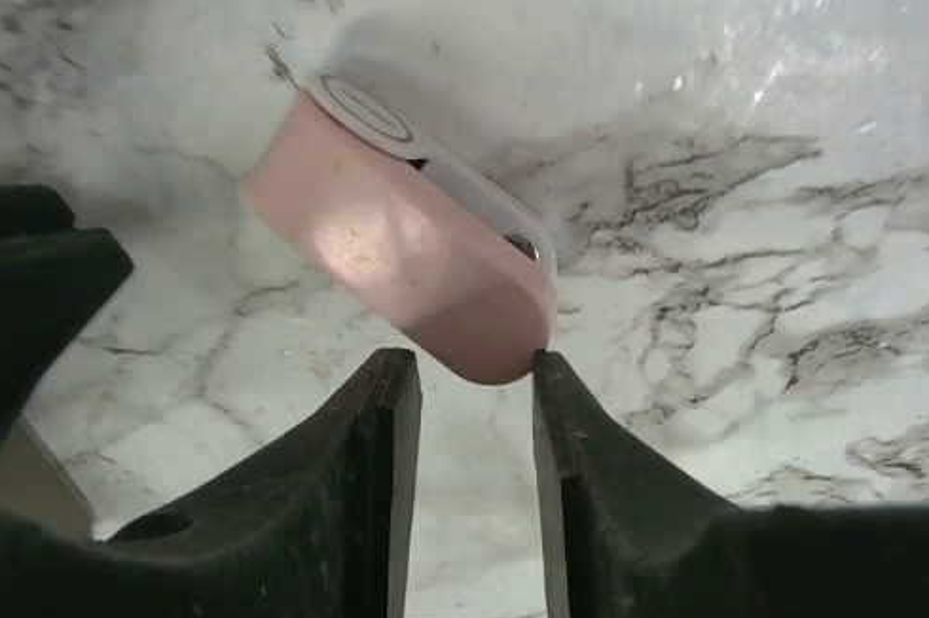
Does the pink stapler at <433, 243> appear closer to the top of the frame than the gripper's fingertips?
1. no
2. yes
2
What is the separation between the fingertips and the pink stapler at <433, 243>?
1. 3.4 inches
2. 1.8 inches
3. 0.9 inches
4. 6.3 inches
3
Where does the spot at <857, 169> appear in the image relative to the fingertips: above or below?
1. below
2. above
2
